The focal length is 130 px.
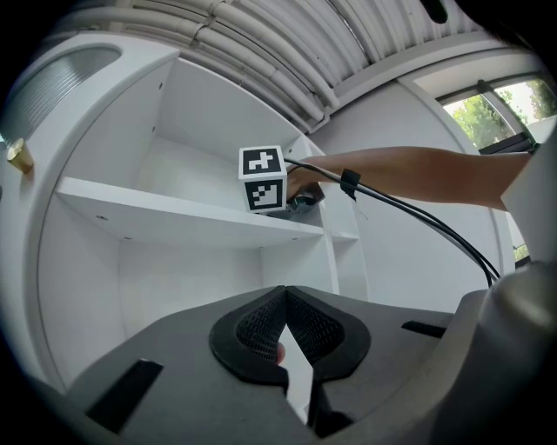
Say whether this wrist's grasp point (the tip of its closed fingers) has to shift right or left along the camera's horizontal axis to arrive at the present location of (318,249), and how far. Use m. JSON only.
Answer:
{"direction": "right", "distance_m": 0.073}

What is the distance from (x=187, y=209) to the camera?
0.107m

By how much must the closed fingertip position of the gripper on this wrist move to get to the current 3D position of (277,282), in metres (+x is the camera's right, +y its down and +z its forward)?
(-0.020, 0.122, 0.247)

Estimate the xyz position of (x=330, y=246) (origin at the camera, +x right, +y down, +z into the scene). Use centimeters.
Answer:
(10.9, 5.5, 28.0)

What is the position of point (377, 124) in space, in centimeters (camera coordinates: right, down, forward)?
(72.0, -73.3, 72.3)

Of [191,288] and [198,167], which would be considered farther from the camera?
[198,167]

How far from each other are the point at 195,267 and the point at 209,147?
363 millimetres

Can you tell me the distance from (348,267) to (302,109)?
3.556 ft

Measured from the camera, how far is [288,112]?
31.51 inches

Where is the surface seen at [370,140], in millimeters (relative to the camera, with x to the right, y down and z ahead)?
(651, -599, 765)

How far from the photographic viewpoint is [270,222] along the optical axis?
177 mm

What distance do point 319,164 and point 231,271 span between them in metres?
0.342

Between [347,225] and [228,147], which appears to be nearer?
[228,147]

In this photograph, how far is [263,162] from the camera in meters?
0.169

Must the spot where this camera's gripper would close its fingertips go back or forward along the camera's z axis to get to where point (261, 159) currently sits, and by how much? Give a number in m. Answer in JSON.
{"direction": "forward", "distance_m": 0.061}

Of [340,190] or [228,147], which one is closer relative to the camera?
[228,147]

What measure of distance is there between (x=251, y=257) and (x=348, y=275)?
1.260ft

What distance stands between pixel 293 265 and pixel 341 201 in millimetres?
383

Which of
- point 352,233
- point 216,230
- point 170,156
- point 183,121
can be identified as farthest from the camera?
point 352,233

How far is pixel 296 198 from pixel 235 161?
327 millimetres

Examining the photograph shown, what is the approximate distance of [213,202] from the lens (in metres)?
0.362

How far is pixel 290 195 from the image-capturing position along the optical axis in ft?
0.800

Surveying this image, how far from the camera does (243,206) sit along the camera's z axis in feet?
1.419

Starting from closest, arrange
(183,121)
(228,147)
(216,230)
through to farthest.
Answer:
(216,230), (183,121), (228,147)

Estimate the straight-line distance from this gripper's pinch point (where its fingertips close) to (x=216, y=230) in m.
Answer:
0.119

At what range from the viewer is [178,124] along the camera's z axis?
0.259 metres

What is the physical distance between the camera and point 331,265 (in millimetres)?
261
